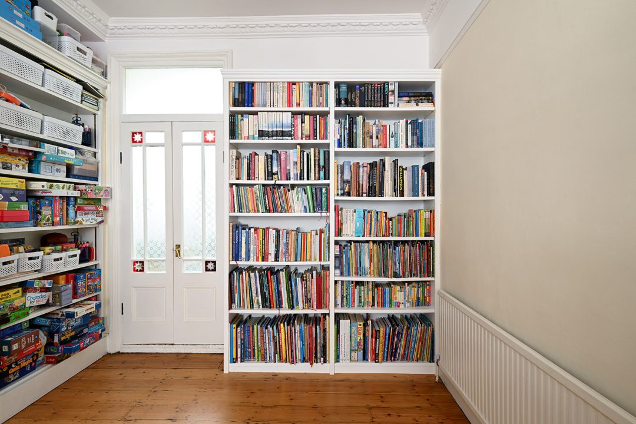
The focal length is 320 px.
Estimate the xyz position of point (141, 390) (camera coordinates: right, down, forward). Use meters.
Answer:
(-1.33, 1.34, 2.39)

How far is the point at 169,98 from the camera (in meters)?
3.11

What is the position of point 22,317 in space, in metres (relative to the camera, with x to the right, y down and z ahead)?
(-2.01, 0.71, 2.16)

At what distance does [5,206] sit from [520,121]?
9.93 ft

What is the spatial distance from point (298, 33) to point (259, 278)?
2242 mm

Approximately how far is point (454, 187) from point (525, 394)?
1.33 meters

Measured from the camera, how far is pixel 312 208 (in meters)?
2.67

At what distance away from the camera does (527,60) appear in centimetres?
146

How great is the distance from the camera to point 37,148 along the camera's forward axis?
88.5 inches

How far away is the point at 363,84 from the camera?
2662 millimetres

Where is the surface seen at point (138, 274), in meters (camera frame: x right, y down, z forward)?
(-1.72, 0.60, 3.05)

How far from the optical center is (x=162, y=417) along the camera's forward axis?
6.82 ft

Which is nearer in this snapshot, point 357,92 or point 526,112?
point 526,112

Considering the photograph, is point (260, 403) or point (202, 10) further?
point (202, 10)

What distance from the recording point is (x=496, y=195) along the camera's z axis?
1.73 m

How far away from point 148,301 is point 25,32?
229 centimetres

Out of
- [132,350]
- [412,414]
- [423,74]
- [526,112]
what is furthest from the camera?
[132,350]

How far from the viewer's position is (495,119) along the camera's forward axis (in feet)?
5.69

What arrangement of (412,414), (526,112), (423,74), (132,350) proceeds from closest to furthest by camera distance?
(526,112) → (412,414) → (423,74) → (132,350)

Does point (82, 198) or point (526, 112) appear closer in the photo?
point (526, 112)

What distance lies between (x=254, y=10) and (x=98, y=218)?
89.8 inches

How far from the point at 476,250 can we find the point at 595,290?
2.79 ft

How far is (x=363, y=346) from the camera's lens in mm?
2631
